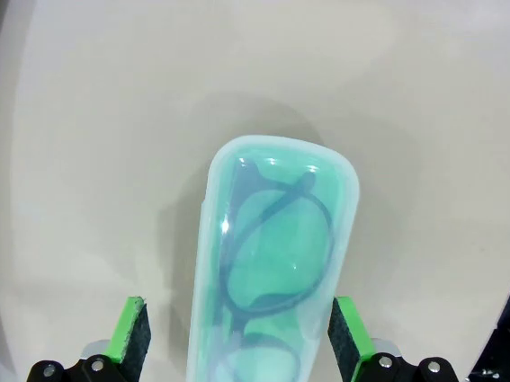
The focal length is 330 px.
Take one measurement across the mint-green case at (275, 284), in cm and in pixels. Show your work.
Physical span ≈ 6.5 cm
Opposite edges: (195, 269), (334, 295)
Apparent span = √((334 − 195)² + (295 − 269)²) = 141 px
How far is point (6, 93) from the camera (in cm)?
13.3
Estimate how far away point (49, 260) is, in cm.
16.2
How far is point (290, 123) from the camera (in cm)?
14.2
